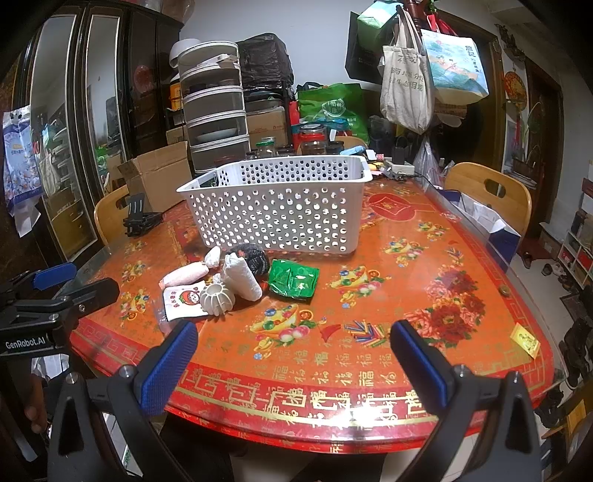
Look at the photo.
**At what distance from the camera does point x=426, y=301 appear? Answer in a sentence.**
Point x=426, y=301 sits 25.0 centimetres from the camera.

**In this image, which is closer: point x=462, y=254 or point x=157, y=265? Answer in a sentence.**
Of the two, point x=462, y=254 and point x=157, y=265, the one nearest the camera is point x=462, y=254.

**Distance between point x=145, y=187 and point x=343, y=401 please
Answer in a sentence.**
Going straight from point x=145, y=187 to point x=343, y=401 covers 68.6 centimetres.

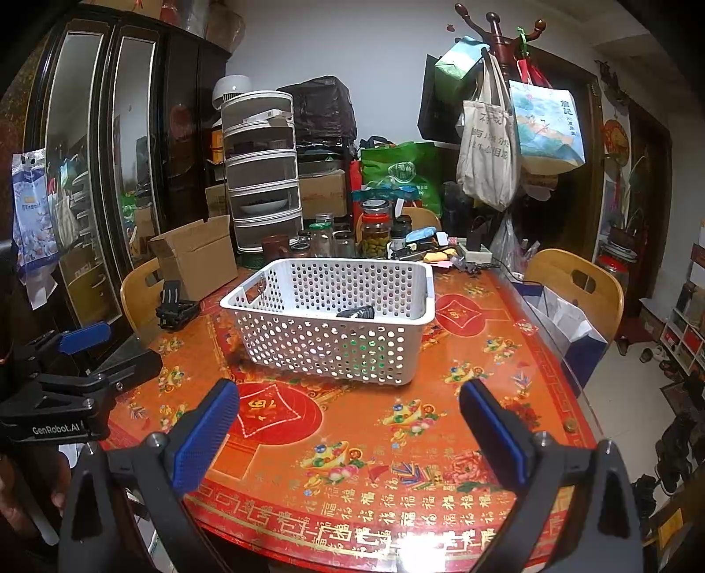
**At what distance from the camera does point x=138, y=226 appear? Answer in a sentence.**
Point x=138, y=226 sits 140.2 centimetres from the camera.

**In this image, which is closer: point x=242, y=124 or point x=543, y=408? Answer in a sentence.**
Of the two, point x=242, y=124 and point x=543, y=408, the one nearest the camera is point x=543, y=408.

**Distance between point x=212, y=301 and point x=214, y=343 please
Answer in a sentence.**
Going straight from point x=212, y=301 to point x=214, y=343 covers 21.0 centimetres.

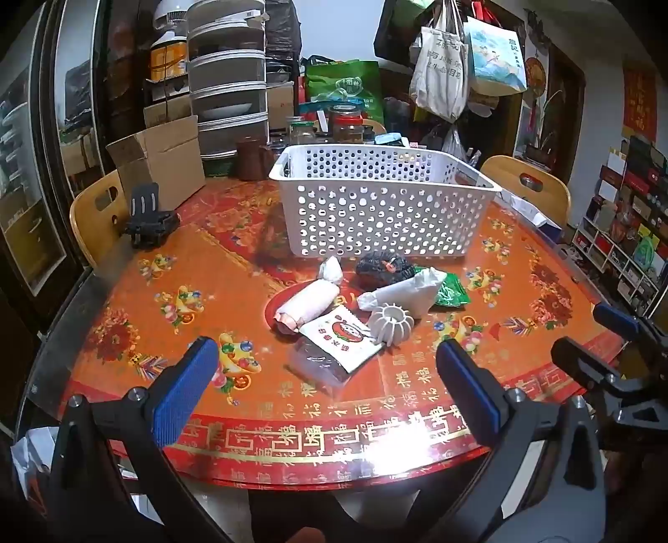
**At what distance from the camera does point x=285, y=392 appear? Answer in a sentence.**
Point x=285, y=392 sits 20.6 centimetres from the camera.

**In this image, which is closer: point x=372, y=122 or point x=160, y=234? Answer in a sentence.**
Of the two, point x=372, y=122 and point x=160, y=234, the one nearest the camera is point x=160, y=234.

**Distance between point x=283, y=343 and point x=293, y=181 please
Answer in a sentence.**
Going straight from point x=283, y=343 to point x=293, y=181 covers 17.1 centimetres.

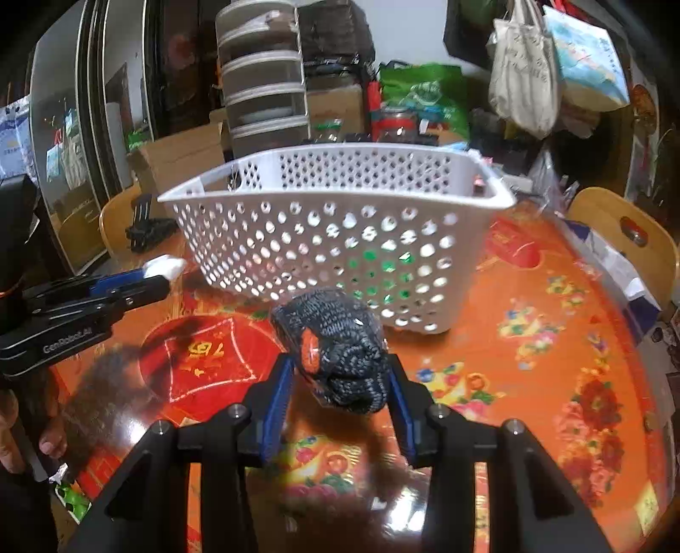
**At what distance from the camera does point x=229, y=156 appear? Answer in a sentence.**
Point x=229, y=156 sits 68.4 centimetres from the camera.

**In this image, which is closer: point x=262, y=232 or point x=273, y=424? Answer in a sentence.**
Of the two, point x=262, y=232 and point x=273, y=424, the one nearest the camera is point x=273, y=424.

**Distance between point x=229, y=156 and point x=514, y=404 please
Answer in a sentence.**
Going straight from point x=229, y=156 to point x=514, y=404 covers 87.0 centimetres.

